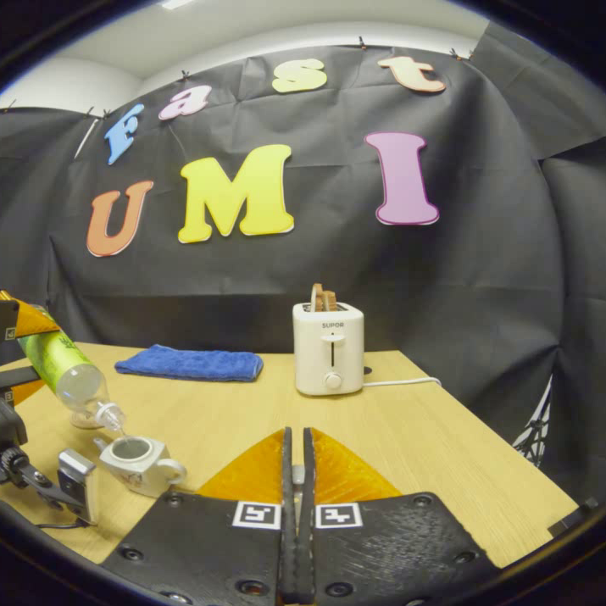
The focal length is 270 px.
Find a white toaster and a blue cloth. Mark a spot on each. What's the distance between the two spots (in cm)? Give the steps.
White toaster: at (328, 331), depth ≈ 45.2 cm
Blue cloth: at (169, 363), depth ≈ 57.3 cm
Difference across the image ≈ 36.8 cm
Depth difference = 57.3 - 45.2 = 12.1 cm
Straight-line distance = √(difference across the image² + depth difference²) = √(36.8² + 12.1²) = 38.7 cm
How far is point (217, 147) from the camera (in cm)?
67.8
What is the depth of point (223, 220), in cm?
70.3
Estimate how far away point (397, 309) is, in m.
0.673
